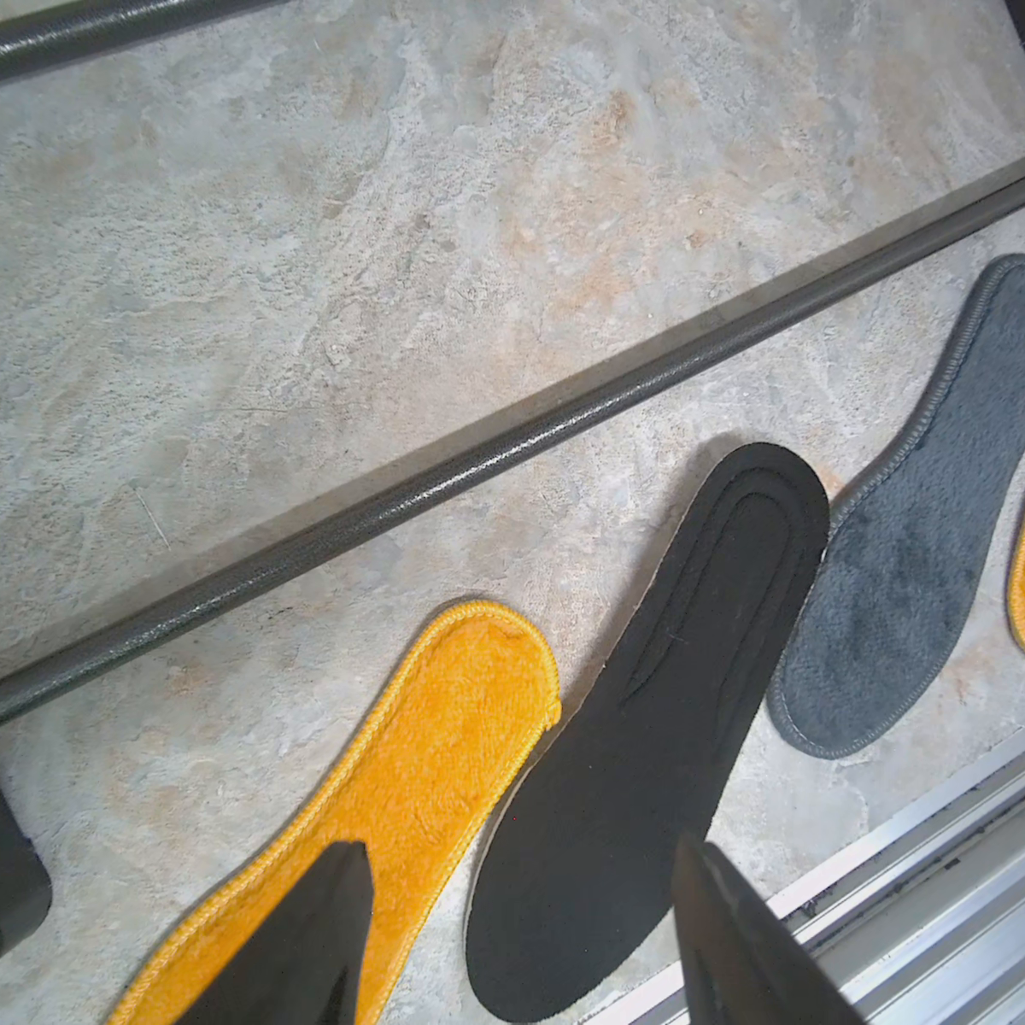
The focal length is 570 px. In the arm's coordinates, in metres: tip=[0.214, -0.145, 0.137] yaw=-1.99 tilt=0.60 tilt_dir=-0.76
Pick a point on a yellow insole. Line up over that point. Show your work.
Yellow insole: pixel (437, 754)
Spot straight below the gripper: (453, 713)
Offset right in the picture ≈ -0.006 m
Offset up in the picture ≈ -0.014 m
Picture right, in the arm's axes = (cos(yaw), sin(yaw)) = (cos(-1.99), sin(-1.99)) = (-0.407, -0.913)
Picture up, in the arm's axes = (-sin(yaw), cos(yaw)) = (0.913, -0.407)
Move = offset right × picture right + offset up × picture up = -0.006 × (-0.407, -0.913) + (-0.014) × (0.913, -0.407) = (-0.010, 0.011) m
Target = tip + move = (0.214, -0.145) + (-0.010, 0.011) = (0.204, -0.134) m
Distance to move = √((-0.010)² + 0.011²) = 0.015 m
Already lined up (within 0.02 m)? 0.015 < 0.02, so yes
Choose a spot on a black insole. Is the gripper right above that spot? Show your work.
Black insole: pixel (658, 711)
Spot straight below the gripper: (453, 713)
Offset right in the picture ≈ 0.082 m
Offset up in the picture ≈ -0.003 m
Picture right, in the arm's axes = (cos(yaw), sin(yaw)) = (cos(-1.99), sin(-1.99)) = (-0.407, -0.913)
Picture up, in the arm's axes = (-sin(yaw), cos(yaw)) = (0.913, -0.407)
Move = offset right × picture right + offset up × picture up = 0.082 × (-0.407, -0.913) + (-0.003) × (0.913, -0.407) = (-0.036, -0.074) m
Target = tip + move = (0.214, -0.145) + (-0.036, -0.074) = (0.178, -0.219) m
Distance to move = √((-0.036)² + (-0.074)²) = 0.082 m
Lined up (within 0.02 m)? 0.082 ≥ 0.02, so no
